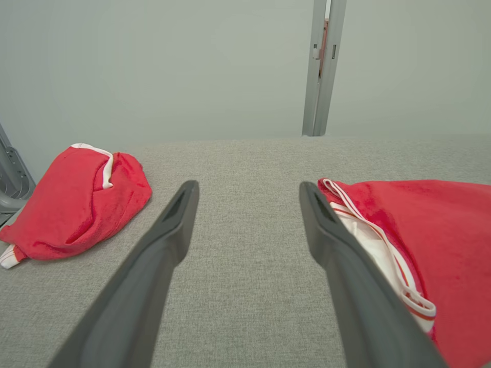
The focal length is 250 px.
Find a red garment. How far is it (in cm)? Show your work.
Location: (92, 192)
Edges: (14, 264), (128, 155)
Size in pixels = sqrt((128 - 14)^2 + (264 - 155)^2) = 158 px
Physical size: about 18.1 cm
Depth = focal length * physical size / size in pixels = 250 * 18.1 / 158 = 28.6 cm
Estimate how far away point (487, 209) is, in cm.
24.7
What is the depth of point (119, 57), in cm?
68.1
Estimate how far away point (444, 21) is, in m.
0.627
